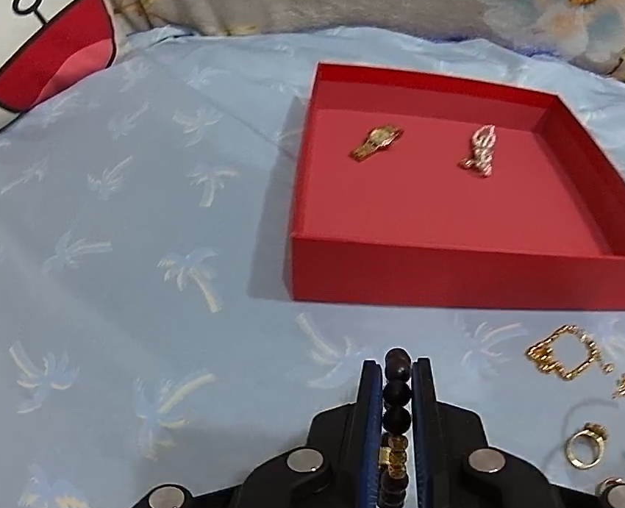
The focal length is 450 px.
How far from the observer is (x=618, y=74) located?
0.506 m

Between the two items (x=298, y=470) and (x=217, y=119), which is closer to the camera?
(x=298, y=470)

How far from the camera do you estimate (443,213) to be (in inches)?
12.37

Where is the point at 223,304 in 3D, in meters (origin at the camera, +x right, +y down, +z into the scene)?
(-0.050, 0.028, 0.250)

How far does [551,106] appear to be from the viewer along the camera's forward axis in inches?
15.33

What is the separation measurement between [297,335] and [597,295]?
18.4cm

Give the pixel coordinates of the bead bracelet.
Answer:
(398, 425)

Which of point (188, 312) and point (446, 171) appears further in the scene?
point (446, 171)

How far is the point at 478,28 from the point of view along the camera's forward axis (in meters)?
0.505

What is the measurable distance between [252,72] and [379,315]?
317mm

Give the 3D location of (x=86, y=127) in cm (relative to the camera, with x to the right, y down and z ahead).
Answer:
(-22.2, -11.8, 38.6)

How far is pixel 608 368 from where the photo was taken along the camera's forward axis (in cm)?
21.8

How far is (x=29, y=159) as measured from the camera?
351mm

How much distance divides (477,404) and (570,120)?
296 millimetres

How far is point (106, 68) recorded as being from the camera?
1.442 ft

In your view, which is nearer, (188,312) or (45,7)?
(188,312)

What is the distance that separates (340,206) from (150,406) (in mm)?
184

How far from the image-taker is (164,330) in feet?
0.770
